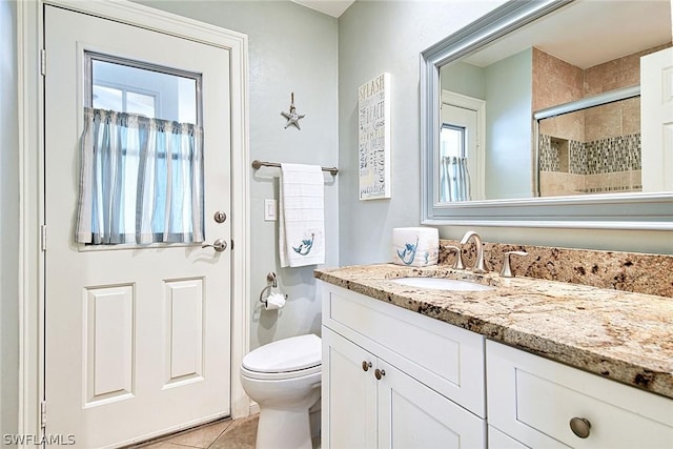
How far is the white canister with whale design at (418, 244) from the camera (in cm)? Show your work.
Edges: (392, 246), (439, 246)
True size ≈ 19.7 cm
Apparent size = 439 − 392 = 47 px
Focal length ≈ 330 px
Depth = focal length × true size / apparent size = 330 × 19.7 / 47 = 138.3 cm
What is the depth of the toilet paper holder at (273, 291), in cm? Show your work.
Edges: (273, 272), (273, 310)
True size ≈ 22.0 cm
Apparent size = 310 − 272 = 38 px
Depth = focal length × true size / apparent size = 330 × 22.0 / 38 = 191.1 cm
